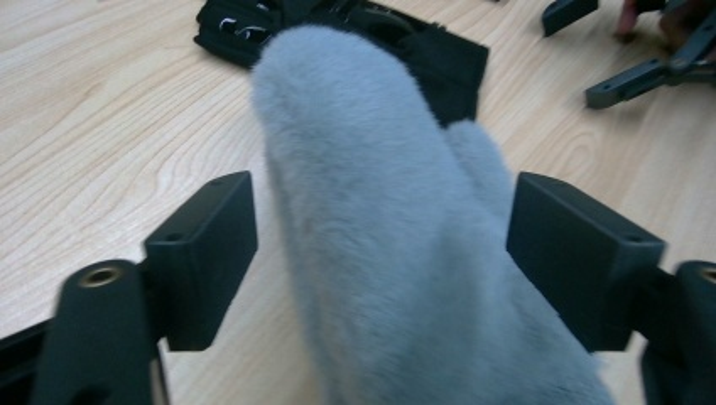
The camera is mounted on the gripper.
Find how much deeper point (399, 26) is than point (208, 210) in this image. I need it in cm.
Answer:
15.2 centimetres
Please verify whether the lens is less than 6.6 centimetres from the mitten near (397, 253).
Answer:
No
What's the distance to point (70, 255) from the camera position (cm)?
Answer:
16.7 centimetres
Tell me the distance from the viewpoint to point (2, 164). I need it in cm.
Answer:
18.2 centimetres
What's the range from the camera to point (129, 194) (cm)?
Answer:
18.4 centimetres
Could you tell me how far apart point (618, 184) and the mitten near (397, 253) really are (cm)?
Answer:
18.2 centimetres
